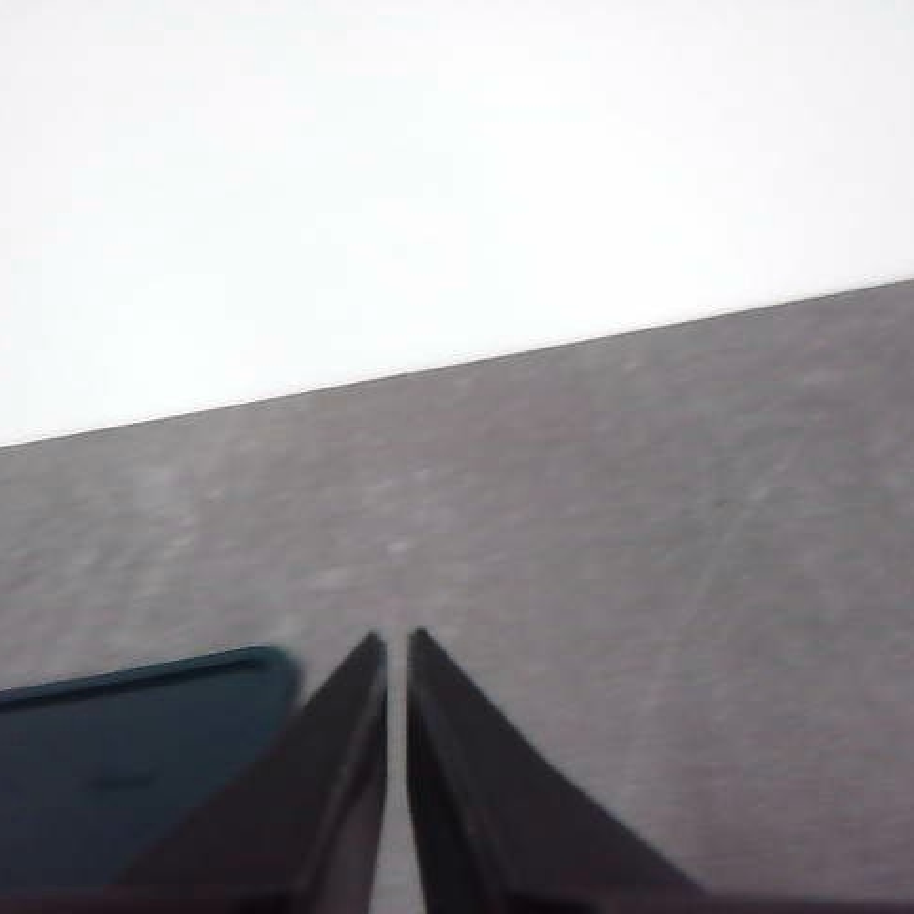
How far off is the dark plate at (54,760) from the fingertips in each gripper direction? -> Left by 6.3 in; down by 8.3 in; forward by 8.8 in.
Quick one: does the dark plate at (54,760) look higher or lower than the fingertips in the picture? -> Lower.
